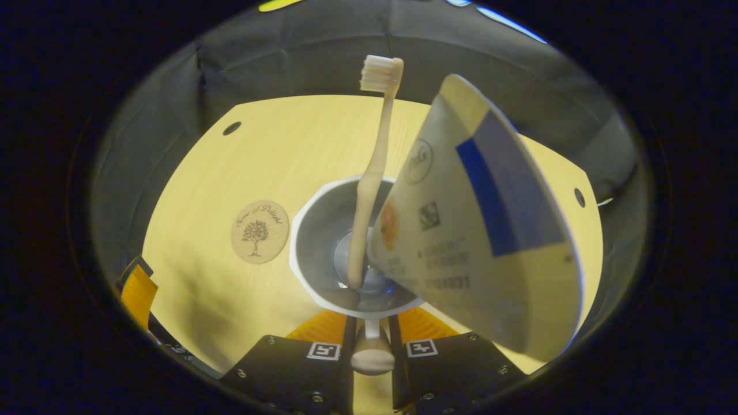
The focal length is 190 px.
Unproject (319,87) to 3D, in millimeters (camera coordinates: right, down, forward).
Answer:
(-140, -391, 386)

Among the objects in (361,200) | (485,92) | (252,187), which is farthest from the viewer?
(485,92)

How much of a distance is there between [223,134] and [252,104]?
15.6cm

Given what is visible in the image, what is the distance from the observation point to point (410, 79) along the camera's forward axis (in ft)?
1.01

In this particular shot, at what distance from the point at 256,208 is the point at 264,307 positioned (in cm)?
14.7

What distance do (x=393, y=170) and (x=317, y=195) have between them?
6.77 inches

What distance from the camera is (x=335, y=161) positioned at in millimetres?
256

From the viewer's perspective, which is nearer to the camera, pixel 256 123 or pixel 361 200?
pixel 361 200

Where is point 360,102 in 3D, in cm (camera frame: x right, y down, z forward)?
(-2.1, -26.6, 33.2)

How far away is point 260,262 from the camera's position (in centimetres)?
18.9

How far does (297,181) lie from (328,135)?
11.1 centimetres

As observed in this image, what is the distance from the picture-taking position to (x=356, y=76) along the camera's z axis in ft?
1.09

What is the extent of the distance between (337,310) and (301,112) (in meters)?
0.41

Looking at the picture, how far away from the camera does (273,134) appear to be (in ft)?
0.96

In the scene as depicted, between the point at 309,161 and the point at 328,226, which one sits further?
the point at 309,161

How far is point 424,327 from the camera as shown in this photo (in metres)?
0.08

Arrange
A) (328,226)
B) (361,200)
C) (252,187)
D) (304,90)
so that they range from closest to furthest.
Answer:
(361,200) → (328,226) → (252,187) → (304,90)

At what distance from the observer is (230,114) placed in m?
0.36

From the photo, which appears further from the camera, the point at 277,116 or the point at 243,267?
the point at 277,116

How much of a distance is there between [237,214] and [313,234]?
0.19 meters

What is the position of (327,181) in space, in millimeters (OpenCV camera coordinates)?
(-57, -47, 241)

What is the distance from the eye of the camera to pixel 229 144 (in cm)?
28.7

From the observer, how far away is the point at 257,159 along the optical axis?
0.865 ft
